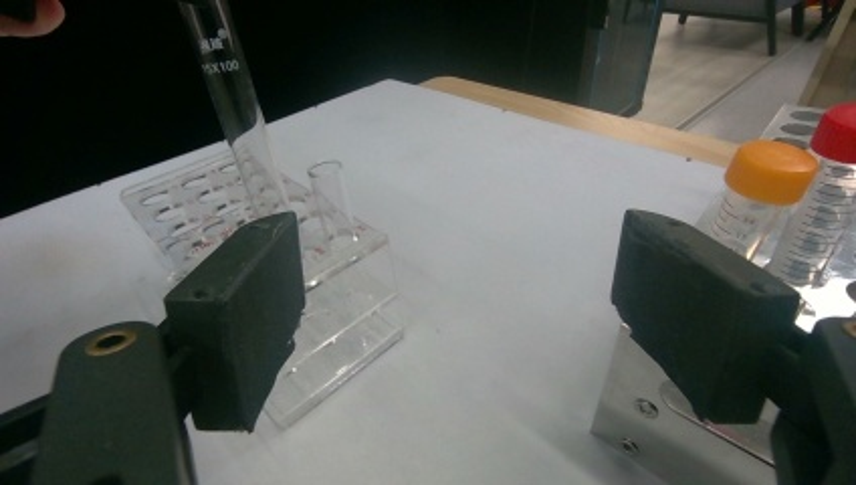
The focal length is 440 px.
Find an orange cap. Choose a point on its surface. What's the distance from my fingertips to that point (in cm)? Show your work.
Where the fingertips would meet: at (462, 267), depth ~ 11.2 cm
Orange cap: at (772, 170), depth ~ 12.5 cm
Forward = object depth - fingertip depth = 12.5 - 11.2 = 1.3 cm
Right of the fingertips ~ 9.0 cm
Down from the fingertips ~ -2.7 cm
Distance = sqrt(forward**2 + right**2 + down**2) = sqrt(1.3**2 + 9.0**2 + (-2.7)**2) = 9.5 cm
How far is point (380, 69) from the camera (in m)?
1.137
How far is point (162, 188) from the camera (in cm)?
26.5
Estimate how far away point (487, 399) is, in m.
0.215
